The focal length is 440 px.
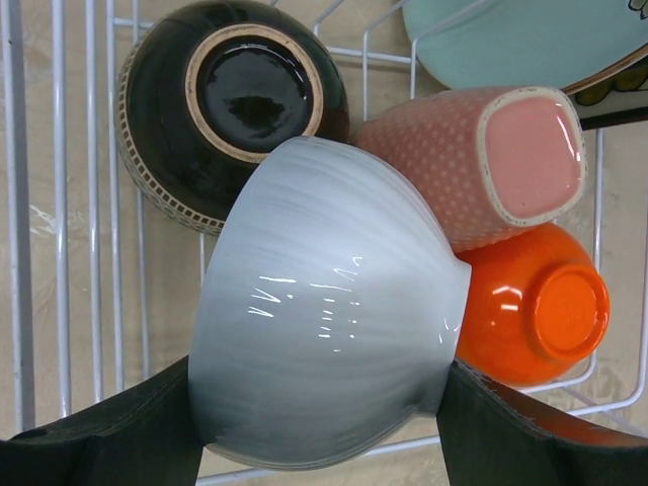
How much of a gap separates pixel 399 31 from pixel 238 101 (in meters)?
0.160

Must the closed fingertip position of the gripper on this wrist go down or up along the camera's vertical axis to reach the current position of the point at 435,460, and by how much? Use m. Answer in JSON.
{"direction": "down", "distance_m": 0.115}

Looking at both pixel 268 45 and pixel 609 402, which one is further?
pixel 609 402

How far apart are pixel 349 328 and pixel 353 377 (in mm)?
12

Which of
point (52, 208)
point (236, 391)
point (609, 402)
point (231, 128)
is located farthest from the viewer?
point (609, 402)

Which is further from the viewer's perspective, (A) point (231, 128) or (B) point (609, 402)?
(B) point (609, 402)

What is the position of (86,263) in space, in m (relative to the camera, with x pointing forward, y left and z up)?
(0.233, 0.126, -0.011)

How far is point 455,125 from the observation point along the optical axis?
0.161 metres

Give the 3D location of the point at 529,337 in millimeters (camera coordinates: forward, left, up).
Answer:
(223, -105, -49)

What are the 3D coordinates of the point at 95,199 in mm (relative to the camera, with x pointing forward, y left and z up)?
(233, 120, 23)

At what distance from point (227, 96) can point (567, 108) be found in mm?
127

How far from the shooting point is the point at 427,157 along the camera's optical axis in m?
0.172

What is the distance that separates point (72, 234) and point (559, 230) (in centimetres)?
26.4

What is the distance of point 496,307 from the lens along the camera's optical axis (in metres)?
0.225

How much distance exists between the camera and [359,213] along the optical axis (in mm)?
120

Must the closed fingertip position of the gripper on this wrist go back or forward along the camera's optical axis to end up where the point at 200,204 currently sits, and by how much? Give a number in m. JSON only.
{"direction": "forward", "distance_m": 0.038}

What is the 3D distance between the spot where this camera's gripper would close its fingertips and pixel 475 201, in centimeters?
7.9

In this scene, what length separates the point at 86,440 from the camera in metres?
0.064

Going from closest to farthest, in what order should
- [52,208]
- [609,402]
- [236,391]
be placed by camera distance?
[236,391]
[52,208]
[609,402]

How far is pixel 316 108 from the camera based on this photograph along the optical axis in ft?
0.584

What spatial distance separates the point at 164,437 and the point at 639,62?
261 mm

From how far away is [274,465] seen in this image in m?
0.116

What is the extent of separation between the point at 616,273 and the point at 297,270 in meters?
0.342

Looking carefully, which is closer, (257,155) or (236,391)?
(236,391)

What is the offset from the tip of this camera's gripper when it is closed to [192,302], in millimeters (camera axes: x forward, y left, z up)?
(104, 74, 4)

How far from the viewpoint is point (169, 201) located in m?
0.188

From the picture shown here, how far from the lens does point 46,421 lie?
229mm
